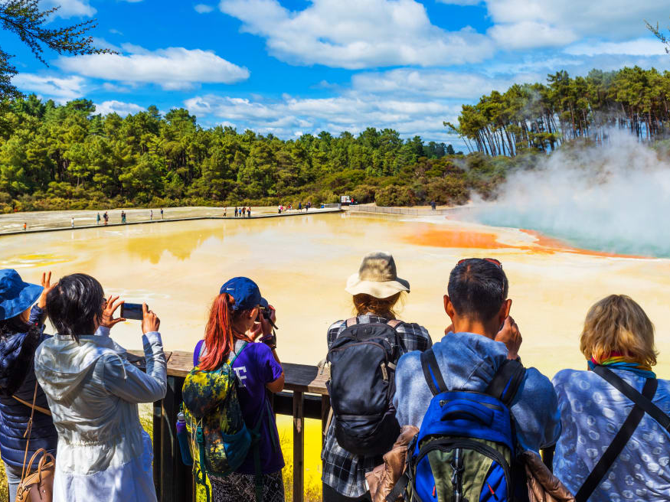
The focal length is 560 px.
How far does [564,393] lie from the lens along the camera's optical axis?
5.57ft

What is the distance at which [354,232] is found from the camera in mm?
31434

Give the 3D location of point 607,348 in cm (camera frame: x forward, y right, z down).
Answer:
(166, 84, 30)

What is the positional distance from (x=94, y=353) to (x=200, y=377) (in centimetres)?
37

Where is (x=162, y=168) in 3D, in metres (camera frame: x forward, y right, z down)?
(57.82, -17.61, -8.44)

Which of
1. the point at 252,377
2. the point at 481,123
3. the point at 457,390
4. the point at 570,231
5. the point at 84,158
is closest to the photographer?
the point at 457,390

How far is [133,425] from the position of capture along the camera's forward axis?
2.06 m

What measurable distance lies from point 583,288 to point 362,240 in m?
13.0

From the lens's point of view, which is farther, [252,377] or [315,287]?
[315,287]

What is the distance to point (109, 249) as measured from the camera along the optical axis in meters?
24.5

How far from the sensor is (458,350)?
1511 mm

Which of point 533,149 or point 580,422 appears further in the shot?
point 533,149

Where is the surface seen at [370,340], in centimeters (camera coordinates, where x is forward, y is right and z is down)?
(175, 11, 28)

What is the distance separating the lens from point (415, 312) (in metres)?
13.1

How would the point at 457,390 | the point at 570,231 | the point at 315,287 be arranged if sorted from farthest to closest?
the point at 570,231
the point at 315,287
the point at 457,390

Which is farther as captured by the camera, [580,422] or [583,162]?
[583,162]

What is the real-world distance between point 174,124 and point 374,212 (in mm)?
34671

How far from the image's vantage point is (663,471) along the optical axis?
5.18ft

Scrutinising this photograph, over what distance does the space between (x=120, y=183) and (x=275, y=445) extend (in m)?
55.8

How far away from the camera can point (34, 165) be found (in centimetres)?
4924

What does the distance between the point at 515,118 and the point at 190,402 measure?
62024 millimetres

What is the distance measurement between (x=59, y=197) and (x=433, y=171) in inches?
1381

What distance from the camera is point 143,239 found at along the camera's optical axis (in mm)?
27925
